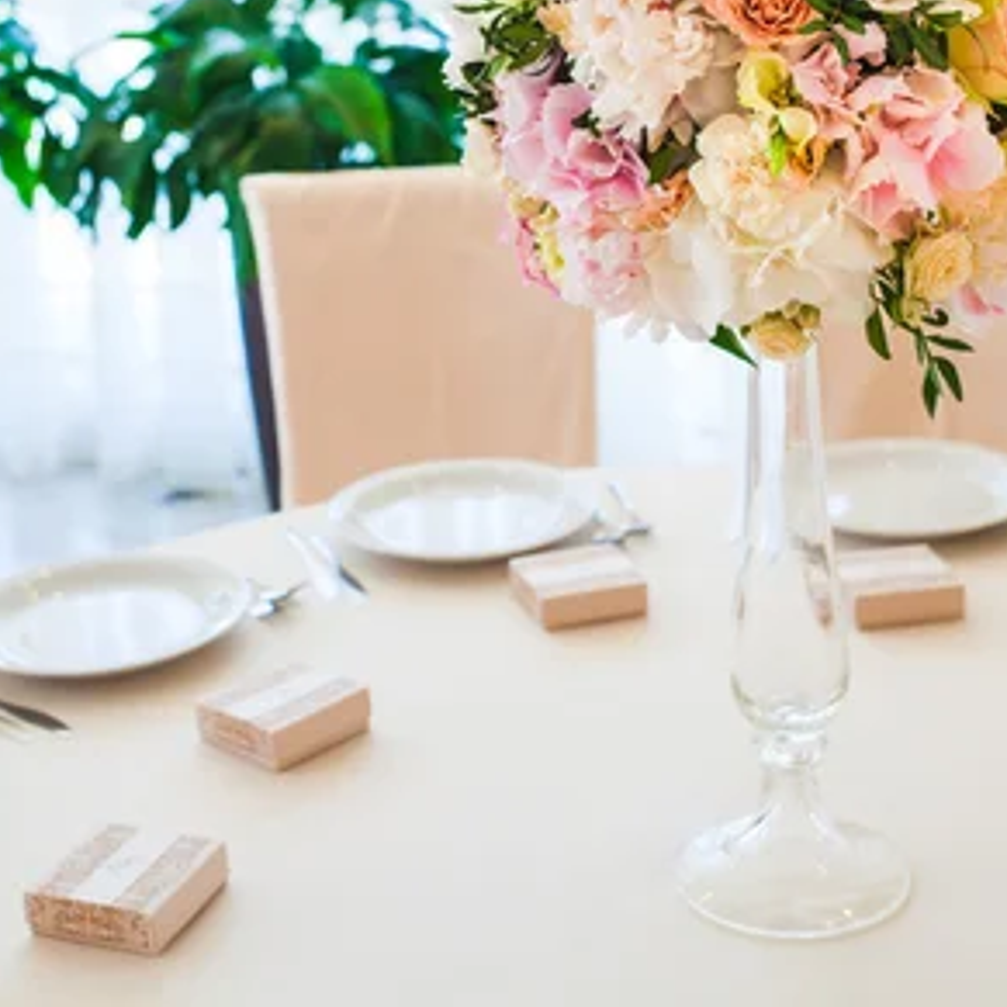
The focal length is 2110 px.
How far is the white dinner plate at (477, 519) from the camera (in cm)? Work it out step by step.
Edges: (328, 512), (594, 512)
Real span ≈ 23.7 cm
Apparent span = 594 − 328 = 266 px
Depth = focal length × real span ÷ apparent span = 2110 × 23.7 ÷ 266 = 188.0 cm
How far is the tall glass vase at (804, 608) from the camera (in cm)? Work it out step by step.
Edges: (756, 363), (859, 933)
Real span ≈ 34.1 cm
Apparent span = √((859 − 756)² + (933 − 363)²) = 579 px
Depth = focal length × real span ÷ apparent span = 2110 × 34.1 ÷ 579 = 124.3 cm
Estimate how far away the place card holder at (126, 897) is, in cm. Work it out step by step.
Edges: (43, 875), (215, 900)
Real span ≈ 9.9 cm
Apparent span = √((215 − 43)² + (900 − 875)²) = 174 px
Depth = focal length × real span ÷ apparent span = 2110 × 9.9 ÷ 174 = 120.1 cm
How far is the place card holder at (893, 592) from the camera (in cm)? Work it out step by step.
Edges: (843, 586), (964, 586)
Real span ≈ 9.2 cm
Apparent span = 964 − 843 = 121 px
Depth = focal length × real span ÷ apparent span = 2110 × 9.2 ÷ 121 = 160.4 cm
